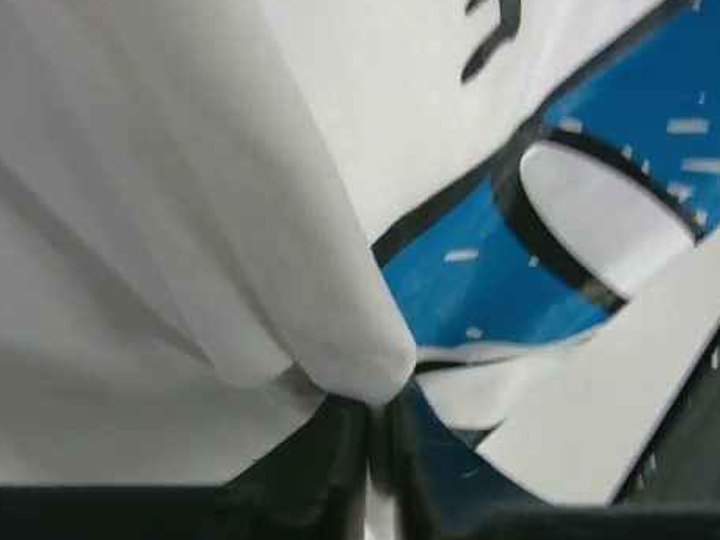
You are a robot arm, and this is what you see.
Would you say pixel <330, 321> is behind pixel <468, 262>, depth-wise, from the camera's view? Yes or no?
no
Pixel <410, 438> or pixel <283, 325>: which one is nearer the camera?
pixel <410, 438>
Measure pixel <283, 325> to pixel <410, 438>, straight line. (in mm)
36 mm
